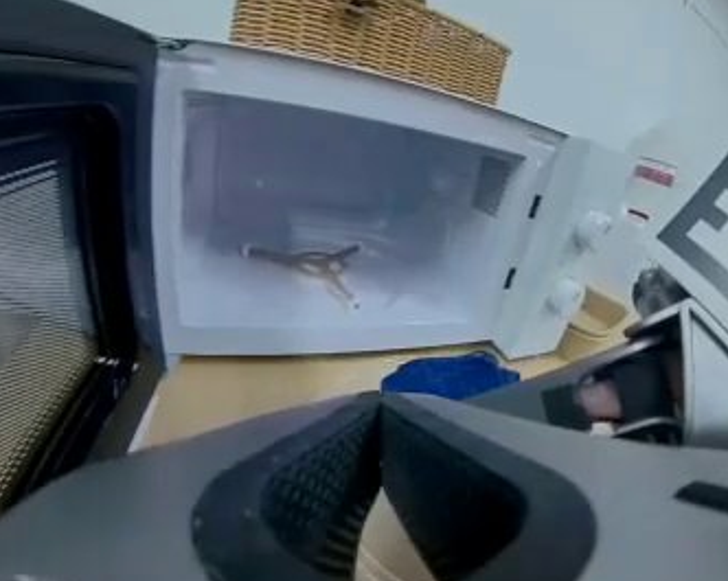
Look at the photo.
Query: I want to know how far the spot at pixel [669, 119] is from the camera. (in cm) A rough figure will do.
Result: Approx. 121 cm.
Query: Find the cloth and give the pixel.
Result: [446, 378]
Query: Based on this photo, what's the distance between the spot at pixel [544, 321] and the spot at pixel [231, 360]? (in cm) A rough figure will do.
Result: Approx. 32 cm.
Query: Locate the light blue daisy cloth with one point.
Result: No light blue daisy cloth visible.
